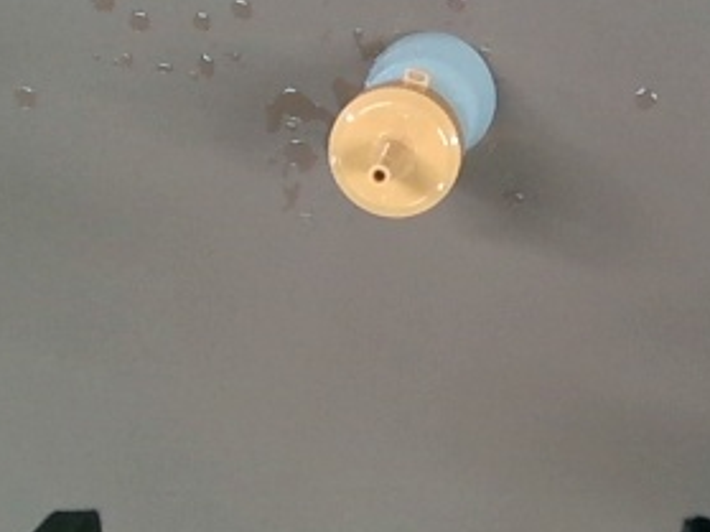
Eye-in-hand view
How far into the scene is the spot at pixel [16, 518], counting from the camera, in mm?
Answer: Approx. 670 mm.
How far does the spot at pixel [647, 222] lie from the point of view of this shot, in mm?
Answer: Approx. 536 mm.
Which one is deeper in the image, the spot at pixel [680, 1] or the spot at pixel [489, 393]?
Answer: The spot at pixel [489, 393].
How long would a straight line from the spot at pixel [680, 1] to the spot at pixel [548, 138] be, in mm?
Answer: Approx. 102 mm.
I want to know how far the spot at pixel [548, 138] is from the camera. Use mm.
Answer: Approx. 533 mm.
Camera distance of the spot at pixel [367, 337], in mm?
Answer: Approx. 588 mm.
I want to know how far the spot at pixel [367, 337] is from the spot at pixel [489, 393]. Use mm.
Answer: Approx. 79 mm.
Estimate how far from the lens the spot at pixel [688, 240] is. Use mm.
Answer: Approx. 535 mm.
